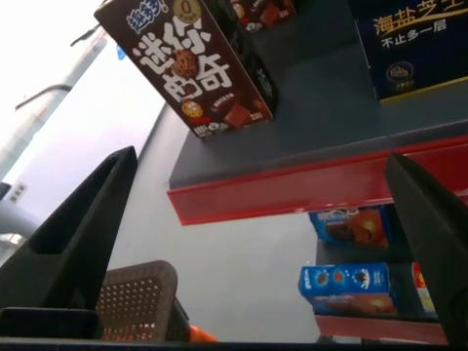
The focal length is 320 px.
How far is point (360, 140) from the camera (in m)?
0.229
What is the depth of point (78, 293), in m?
0.085
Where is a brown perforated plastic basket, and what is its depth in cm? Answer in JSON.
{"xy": [140, 312], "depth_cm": 36.3}
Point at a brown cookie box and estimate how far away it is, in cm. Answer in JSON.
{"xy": [188, 47], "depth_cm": 24.9}
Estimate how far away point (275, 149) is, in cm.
26.6
